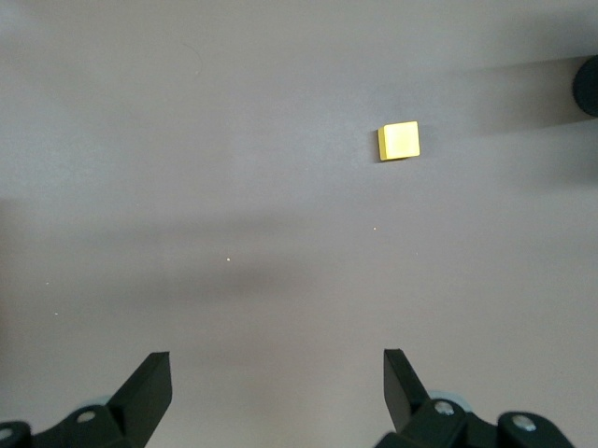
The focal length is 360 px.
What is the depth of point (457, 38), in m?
0.548
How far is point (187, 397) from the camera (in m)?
0.640
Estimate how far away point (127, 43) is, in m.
0.551
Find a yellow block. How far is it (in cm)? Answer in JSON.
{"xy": [399, 137], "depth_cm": 52.6}
